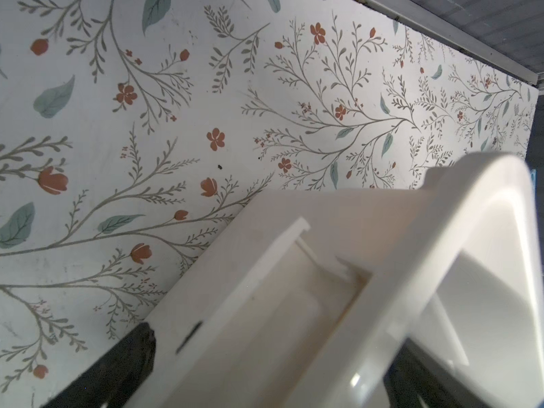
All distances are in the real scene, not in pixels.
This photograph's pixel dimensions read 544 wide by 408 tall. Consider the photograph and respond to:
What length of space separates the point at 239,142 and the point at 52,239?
6.09 inches

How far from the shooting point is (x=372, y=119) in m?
0.287

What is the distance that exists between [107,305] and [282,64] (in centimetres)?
24.6

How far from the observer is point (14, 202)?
14.2cm

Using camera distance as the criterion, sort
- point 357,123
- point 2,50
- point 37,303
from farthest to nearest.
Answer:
point 357,123
point 37,303
point 2,50

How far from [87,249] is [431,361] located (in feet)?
0.683

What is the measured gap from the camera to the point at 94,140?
157mm

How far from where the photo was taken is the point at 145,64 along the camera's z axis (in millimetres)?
165

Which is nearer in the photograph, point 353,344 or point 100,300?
point 353,344

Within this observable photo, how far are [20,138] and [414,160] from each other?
41.8 centimetres

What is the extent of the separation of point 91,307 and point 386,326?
0.206 meters

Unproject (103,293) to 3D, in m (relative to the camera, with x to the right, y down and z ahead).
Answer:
(-0.132, 0.065, 0.174)

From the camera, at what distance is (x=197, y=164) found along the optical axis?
19.4cm

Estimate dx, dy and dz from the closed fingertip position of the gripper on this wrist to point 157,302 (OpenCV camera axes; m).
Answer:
(-0.095, 0.029, 0.101)

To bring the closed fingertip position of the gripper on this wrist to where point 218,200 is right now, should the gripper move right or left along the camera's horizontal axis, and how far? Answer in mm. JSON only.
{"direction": "left", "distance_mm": 45}

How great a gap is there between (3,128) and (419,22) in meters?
0.444

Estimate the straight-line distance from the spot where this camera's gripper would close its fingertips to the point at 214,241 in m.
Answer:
0.127

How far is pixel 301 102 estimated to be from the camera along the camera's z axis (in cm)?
23.4

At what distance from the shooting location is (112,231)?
17.0 centimetres

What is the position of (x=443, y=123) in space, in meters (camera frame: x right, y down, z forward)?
(0.263, -0.115, 0.362)

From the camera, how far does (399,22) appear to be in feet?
0.928

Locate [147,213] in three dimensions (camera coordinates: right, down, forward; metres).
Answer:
(-0.101, 0.007, 0.181)

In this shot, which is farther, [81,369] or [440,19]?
[440,19]

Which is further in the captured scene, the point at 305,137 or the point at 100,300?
the point at 305,137

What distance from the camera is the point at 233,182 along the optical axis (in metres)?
0.212

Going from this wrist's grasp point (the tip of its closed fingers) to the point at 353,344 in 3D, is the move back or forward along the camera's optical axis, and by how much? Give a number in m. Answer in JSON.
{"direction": "back", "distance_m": 0.028}

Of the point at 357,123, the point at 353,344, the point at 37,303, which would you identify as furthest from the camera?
the point at 357,123
